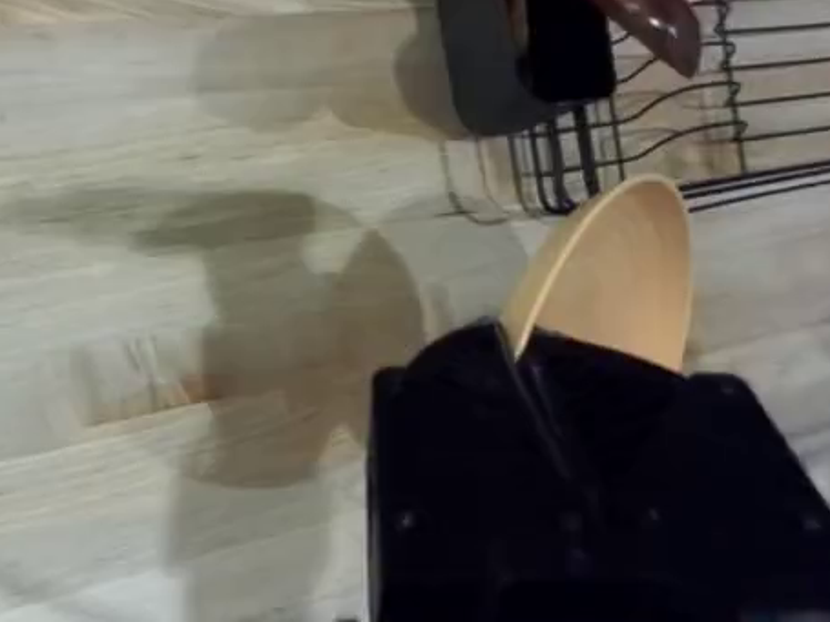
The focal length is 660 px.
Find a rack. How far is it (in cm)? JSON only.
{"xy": [788, 121], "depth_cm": 54.0}
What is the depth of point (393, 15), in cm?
43.9
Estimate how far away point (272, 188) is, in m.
0.414
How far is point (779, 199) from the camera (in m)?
0.539
